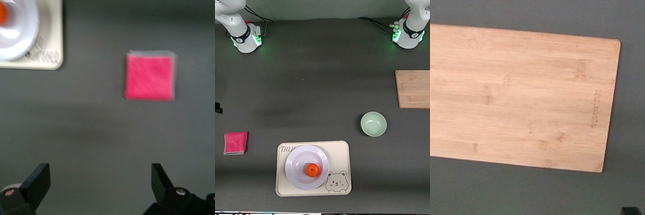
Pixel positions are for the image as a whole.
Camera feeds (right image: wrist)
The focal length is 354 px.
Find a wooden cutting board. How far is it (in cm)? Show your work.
Location: (519, 97)
Edge pixels: (508, 162), (520, 31)
Size in the image = sqrt((520 - 508)^2 + (162 - 31)^2) = 132 px
True size: about 23.6 cm
Distance = focal length * true size / size in the image = 354 * 23.6 / 132 = 63.3 cm
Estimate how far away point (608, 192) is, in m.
0.658
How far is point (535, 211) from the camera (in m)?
0.677
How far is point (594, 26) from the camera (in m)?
0.577
